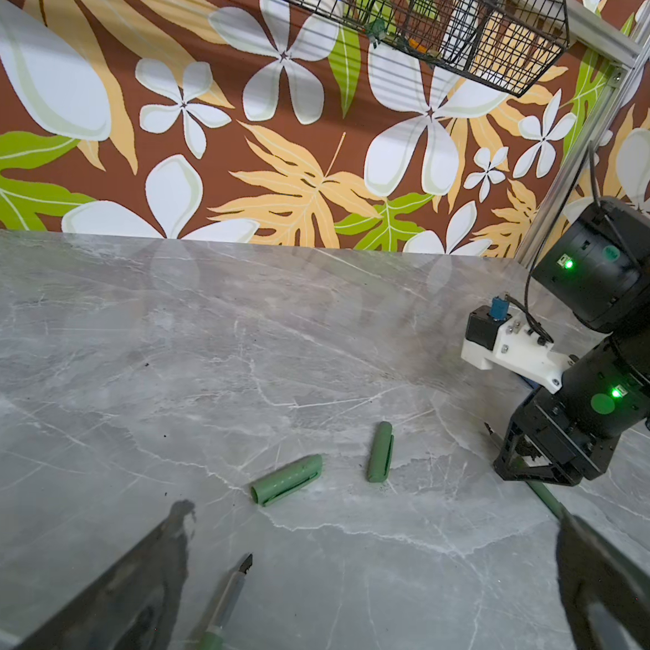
Operator: what sideways move puts the gripper in line with the dull green pen? Tell me briefly.
Robot: Probably 8.2 centimeters left.
Operator: Approach-axis distance from fingertips to the dull green pen, please. Tell me briefly.
Robot: About 6.1 centimeters along the axis.
Operator: In this wrist-cam shot, should you move up or down to point straight at the dull green pen? Tell me briefly.
Robot: Down from the camera's view.
